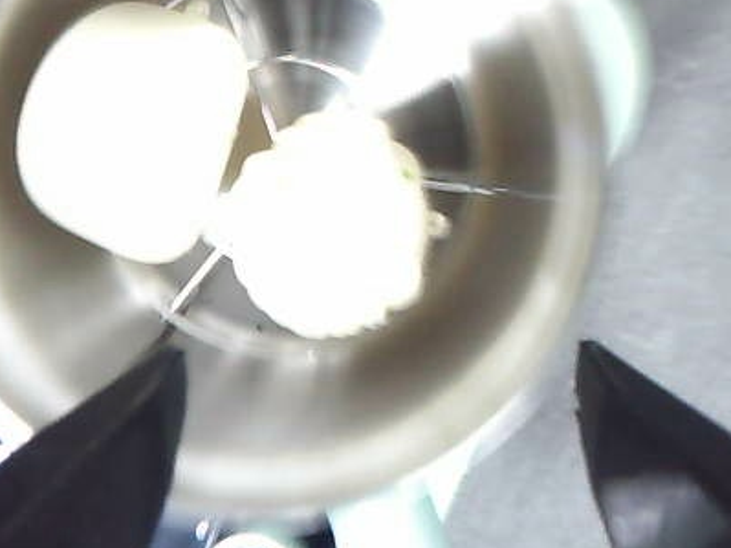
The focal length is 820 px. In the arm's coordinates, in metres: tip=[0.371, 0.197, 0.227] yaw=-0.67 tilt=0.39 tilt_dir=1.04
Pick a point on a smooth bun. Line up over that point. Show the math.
Smooth bun: pixel (129, 129)
Going straight down, the gripper lands at: (398, 299)
Gap right in the image ≈ -0.061 m
Gap up in the image ≈ 0.040 m
Image right, in the arm's axes = (cos(yaw), sin(yaw)) = (cos(-0.67), sin(-0.67)) = (0.784, -0.621)
Image up, in the arm's axes = (-sin(yaw), cos(yaw)) = (0.621, 0.784)
Move = gap right × image right + gap up × image up = -0.061 × (0.784, -0.621) + 0.040 × (0.621, 0.784) = (-0.023, 0.069) m
New position = tip + move = (0.371, 0.197) + (-0.023, 0.069) = (0.348, 0.266) m
Length of the move = √((-0.023)² + 0.069²) = 0.073 m
Lined up before moving (within 0.02 m)? 0.073 ≥ 0.02, so no
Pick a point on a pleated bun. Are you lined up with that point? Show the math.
Pleated bun: pixel (323, 219)
Going straight down, the gripper lands at: (398, 299)
Gap right in the image ≈ -0.018 m
Gap up in the image ≈ 0.020 m
Image right, in the arm's axes = (cos(yaw), sin(yaw)) = (cos(-0.67), sin(-0.67)) = (0.784, -0.621)
Image up, in the arm's axes = (-sin(yaw), cos(yaw)) = (0.621, 0.784)
Move = gap right × image right + gap up × image up = -0.018 × (0.784, -0.621) + 0.020 × (0.621, 0.784) = (-0.002, 0.027) m
New position = tip + move = (0.371, 0.197) + (-0.002, 0.027) = (0.369, 0.224) m
Length of the move = √((-0.002)² + 0.027²) = 0.027 m
Lined up (within 0.02 m)? 0.027 ≥ 0.02, so no
